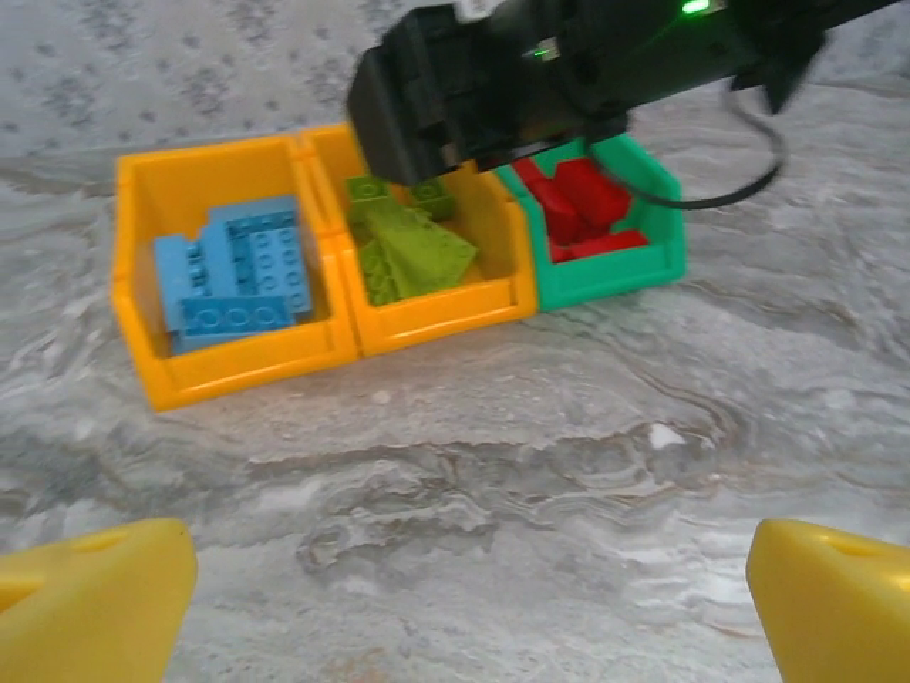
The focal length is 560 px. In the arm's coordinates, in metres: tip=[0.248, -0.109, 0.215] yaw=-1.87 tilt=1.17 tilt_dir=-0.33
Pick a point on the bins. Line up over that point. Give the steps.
Bins: pixel (444, 316)
Where the gripper would land: below the image
Error right in the image ≈ -0.005 m
Error up in the image ≈ 0.211 m
Image right, in the arm's axes = (cos(yaw), sin(yaw)) = (cos(-1.87), sin(-1.87)) = (-0.295, -0.956)
Image up, in the arm's axes = (-sin(yaw), cos(yaw)) = (0.956, -0.295)
Move = error right × image right + error up × image up = -0.005 × (-0.295, -0.956) + 0.211 × (0.956, -0.295) = (0.203, -0.057) m
Goal = tip + move = (0.248, -0.109) + (0.203, -0.057) = (0.451, -0.166) m
Distance to move = √(0.203² + (-0.057)²) = 0.211 m
Lined up before moving (within 0.02 m)? 0.211 ≥ 0.02, so no
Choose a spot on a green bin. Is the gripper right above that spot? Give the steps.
Green bin: pixel (626, 266)
Where the gripper would land: below the image
Error right in the image ≈ 0.119 m
Error up in the image ≈ 0.262 m
Image right, in the arm's axes = (cos(yaw), sin(yaw)) = (cos(-1.87), sin(-1.87)) = (-0.295, -0.956)
Image up, in the arm's axes = (-sin(yaw), cos(yaw)) = (0.956, -0.295)
Move = error right × image right + error up × image up = 0.119 × (-0.295, -0.956) + 0.262 × (0.956, -0.295) = (0.215, -0.191) m
Goal = tip + move = (0.248, -0.109) + (0.215, -0.191) = (0.463, -0.300) m
Distance to move = √(0.215² + (-0.191)²) = 0.288 m
Lined up (within 0.02 m)? 0.288 ≥ 0.02, so no
